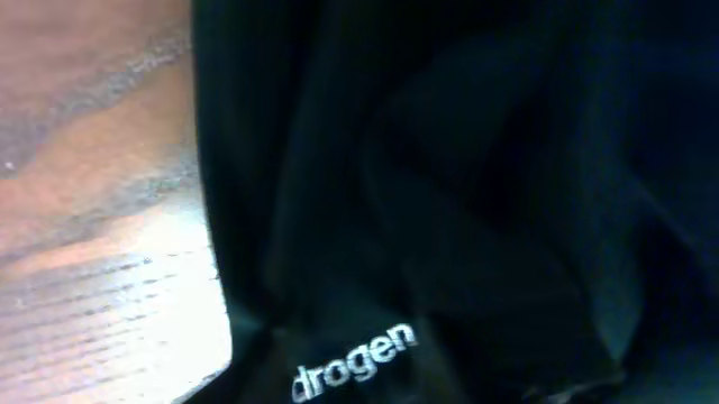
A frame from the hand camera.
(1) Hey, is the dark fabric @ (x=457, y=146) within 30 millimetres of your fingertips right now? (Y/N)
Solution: N
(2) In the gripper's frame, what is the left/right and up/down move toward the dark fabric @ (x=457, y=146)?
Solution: right by 26 millimetres, up by 45 millimetres
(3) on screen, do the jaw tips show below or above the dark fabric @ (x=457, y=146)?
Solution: below
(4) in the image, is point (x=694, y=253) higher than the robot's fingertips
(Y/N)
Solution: Y
